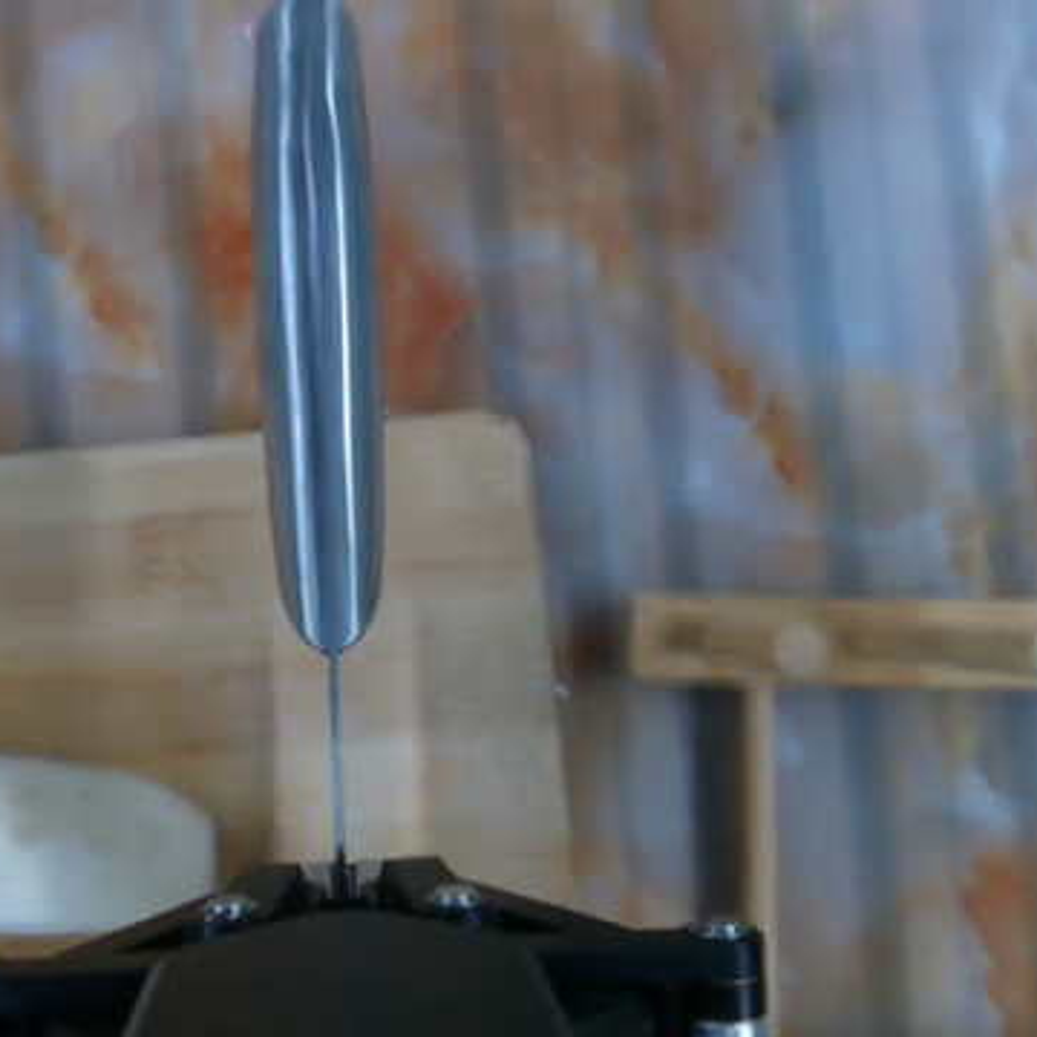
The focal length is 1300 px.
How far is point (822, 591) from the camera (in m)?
0.331
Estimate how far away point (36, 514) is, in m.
0.323
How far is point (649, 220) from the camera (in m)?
0.339
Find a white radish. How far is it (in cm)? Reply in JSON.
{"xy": [1, 845], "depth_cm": 28.7}
